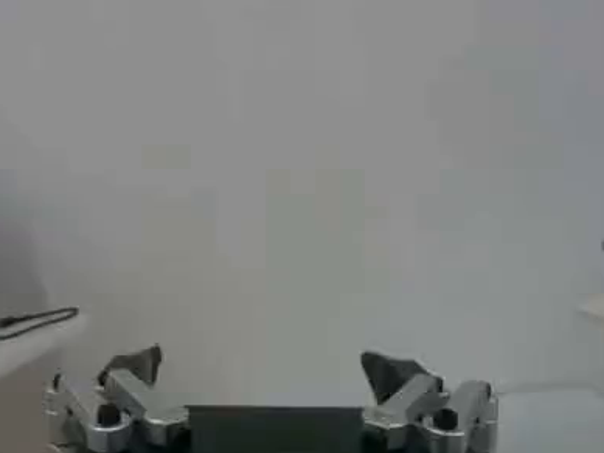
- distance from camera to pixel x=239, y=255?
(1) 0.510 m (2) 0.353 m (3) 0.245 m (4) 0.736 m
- 4
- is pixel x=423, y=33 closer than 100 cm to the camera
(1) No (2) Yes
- 2
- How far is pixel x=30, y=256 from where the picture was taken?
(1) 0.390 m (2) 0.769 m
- 2
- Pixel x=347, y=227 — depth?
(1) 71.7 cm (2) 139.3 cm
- 1
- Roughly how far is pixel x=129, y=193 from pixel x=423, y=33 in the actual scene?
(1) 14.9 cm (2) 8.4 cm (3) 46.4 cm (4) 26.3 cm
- 3
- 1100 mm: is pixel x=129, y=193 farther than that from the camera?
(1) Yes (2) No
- 2
